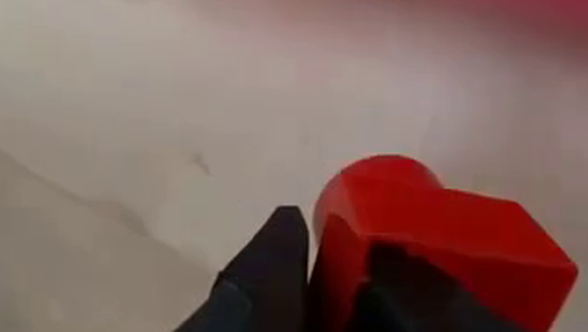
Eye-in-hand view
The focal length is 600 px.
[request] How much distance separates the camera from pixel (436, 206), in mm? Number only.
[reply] 95
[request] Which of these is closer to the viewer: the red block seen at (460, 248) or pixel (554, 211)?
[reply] red block seen at (460, 248)
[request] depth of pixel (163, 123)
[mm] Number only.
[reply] 240
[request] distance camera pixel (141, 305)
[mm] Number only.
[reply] 250
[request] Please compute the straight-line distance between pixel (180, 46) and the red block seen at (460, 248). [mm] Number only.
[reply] 177
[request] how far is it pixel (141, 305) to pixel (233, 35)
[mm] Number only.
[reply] 118
